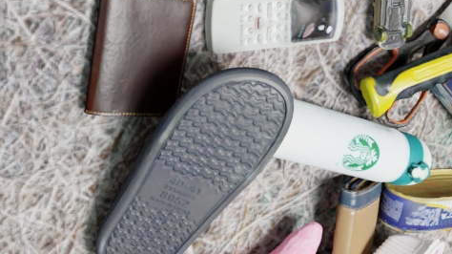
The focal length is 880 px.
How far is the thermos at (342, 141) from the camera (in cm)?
95.8
